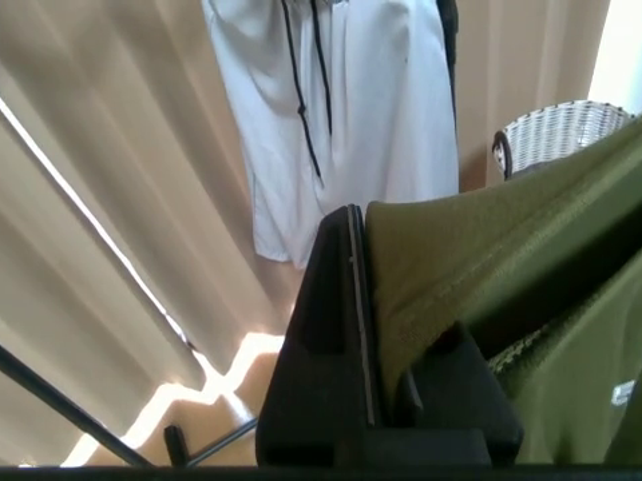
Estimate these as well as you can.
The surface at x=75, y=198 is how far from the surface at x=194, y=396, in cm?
60.0 centimetres
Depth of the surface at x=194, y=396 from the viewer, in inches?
45.7 inches
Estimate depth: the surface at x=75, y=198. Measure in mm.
841 millimetres
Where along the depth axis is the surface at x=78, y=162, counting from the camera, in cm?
81.1 centimetres
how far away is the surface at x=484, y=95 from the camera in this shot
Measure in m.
1.073 metres
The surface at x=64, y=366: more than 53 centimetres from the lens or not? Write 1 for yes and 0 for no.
1
